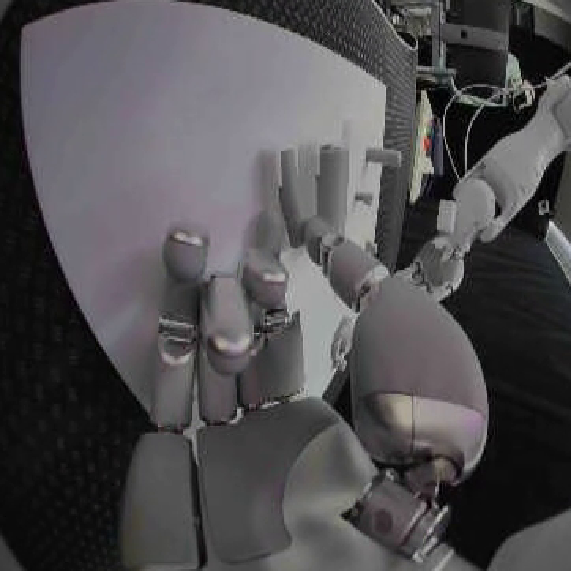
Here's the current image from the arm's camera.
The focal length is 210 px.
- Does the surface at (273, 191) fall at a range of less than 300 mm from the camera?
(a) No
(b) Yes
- b
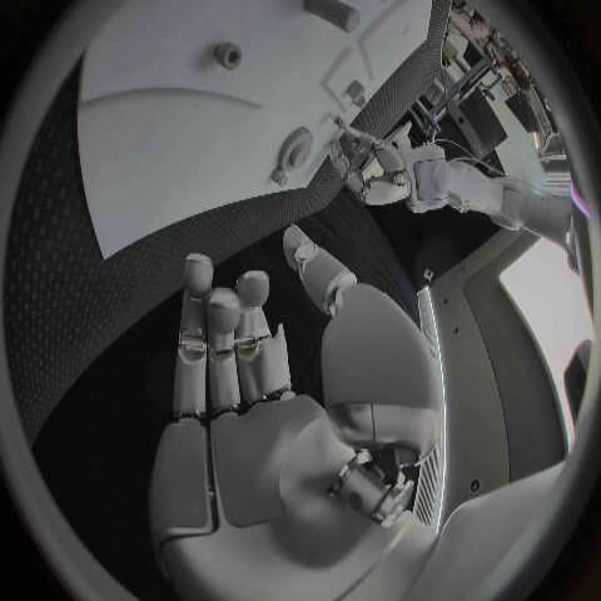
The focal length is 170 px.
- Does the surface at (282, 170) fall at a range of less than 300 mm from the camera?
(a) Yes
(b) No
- a
